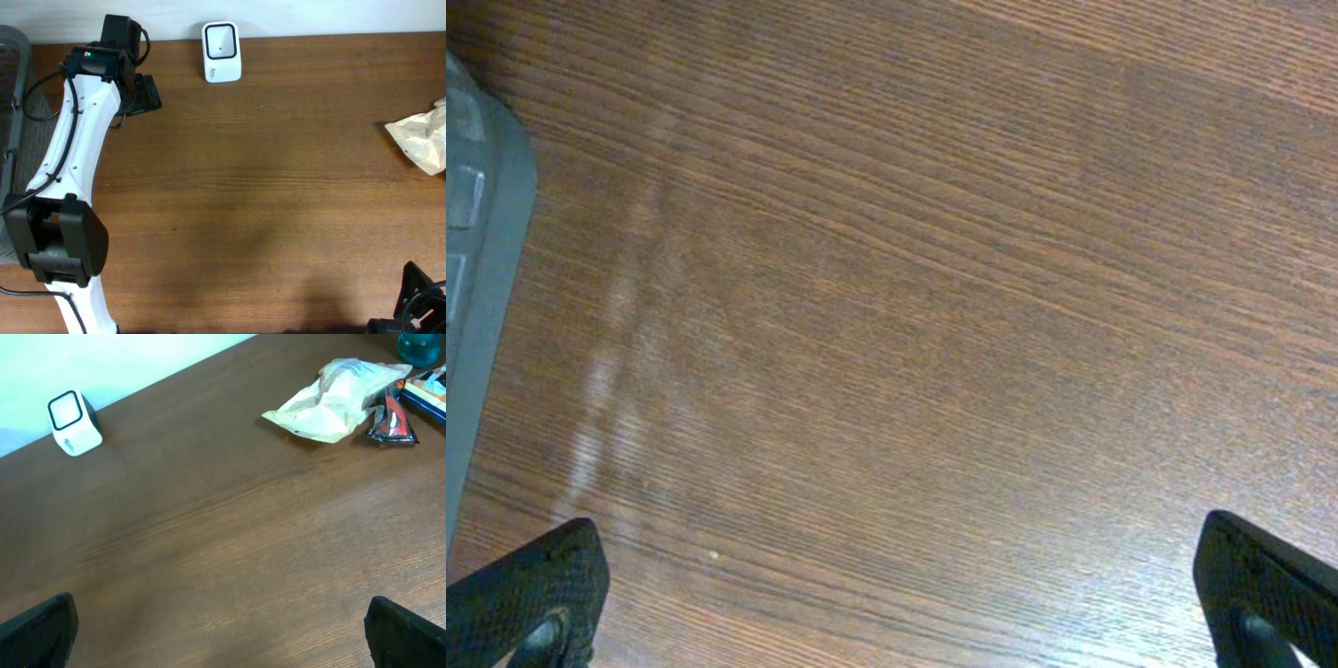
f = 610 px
**Question:** Work out how far the spot at pixel (937, 99) is from the camera's viewpoint. I need it in meters.
**Answer:** about 0.253 m

**Question:** Estimate the distance between the camera and the spot at pixel (500, 265). I need it in meters.
**Answer:** about 0.259 m

**Question:** Tell me the distance from the viewpoint to the spot at pixel (1179, 486). I need it in meters.
**Answer:** about 0.252 m

**Question:** Please tell me the depth of the spot at pixel (913, 516) as seen from the camera. I need it in meters.
**Answer:** about 0.264 m

**Question:** From the camera, how far is the spot at pixel (469, 524)? I need it in meters.
**Answer:** about 0.283 m

**Question:** Estimate depth: the spot at pixel (825, 590). I need it in meters.
**Answer:** about 0.269 m

**Question:** Does the spot at pixel (810, 301) lie beyond 0.12 m of the camera?
**Answer:** yep

